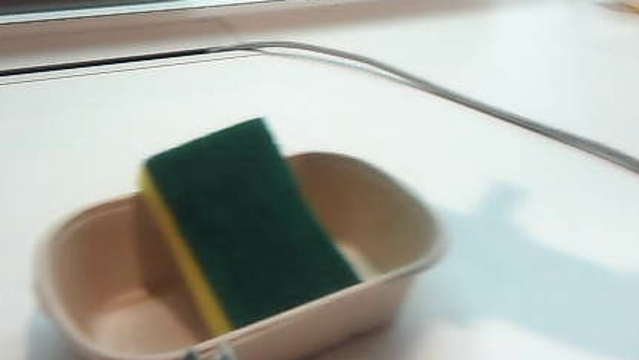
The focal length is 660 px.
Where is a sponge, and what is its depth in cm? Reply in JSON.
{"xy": [244, 221], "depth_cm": 30.7}
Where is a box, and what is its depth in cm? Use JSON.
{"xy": [370, 306], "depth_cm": 29.4}
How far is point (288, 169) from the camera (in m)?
0.327
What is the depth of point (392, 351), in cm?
31.2
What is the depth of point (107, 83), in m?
0.561
